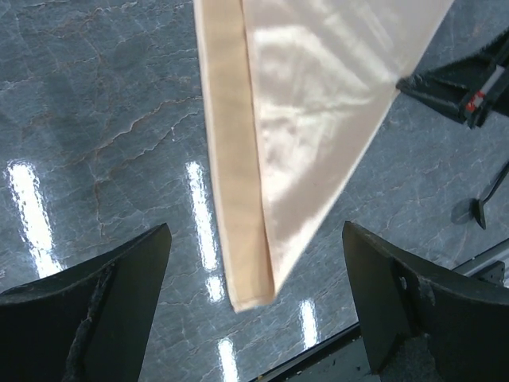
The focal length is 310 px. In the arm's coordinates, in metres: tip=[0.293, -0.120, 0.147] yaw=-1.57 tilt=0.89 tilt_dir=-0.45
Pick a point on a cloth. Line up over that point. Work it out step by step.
Cloth: at (301, 75)
Where the gripper would land: (180, 199)
Offset right in the picture ≈ 0.124 m
Offset up in the picture ≈ 0.119 m
Picture right, in the arm's axes = (cos(yaw), sin(yaw)) = (cos(-1.57), sin(-1.57)) = (0.001, -1.000)
Picture up, in the arm's axes = (-sin(yaw), cos(yaw)) = (1.000, 0.001)
Move = offset right * picture right + offset up * picture up = 0.124 * (0.001, -1.000) + 0.119 * (1.000, 0.001) = (0.119, -0.124) m
Goal = tip + move = (0.293, -0.120) + (0.119, -0.124) = (0.412, -0.244) m
Length of the move = sqrt(0.119^2 + (-0.124)^2) = 0.172 m
Lined up before the move (within 0.02 m)? 0.172 >= 0.02, so no
